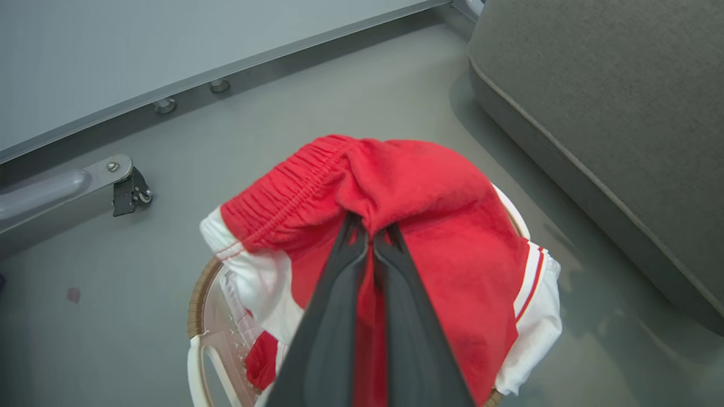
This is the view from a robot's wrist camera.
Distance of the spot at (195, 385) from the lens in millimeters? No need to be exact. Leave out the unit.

192

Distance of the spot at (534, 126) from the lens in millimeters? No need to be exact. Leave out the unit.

385

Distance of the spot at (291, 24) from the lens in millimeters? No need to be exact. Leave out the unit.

471

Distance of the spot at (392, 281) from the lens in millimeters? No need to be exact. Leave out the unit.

72

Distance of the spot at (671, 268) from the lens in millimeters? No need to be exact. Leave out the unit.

307

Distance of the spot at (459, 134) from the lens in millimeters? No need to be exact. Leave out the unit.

510

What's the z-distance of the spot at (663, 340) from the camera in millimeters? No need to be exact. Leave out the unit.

359

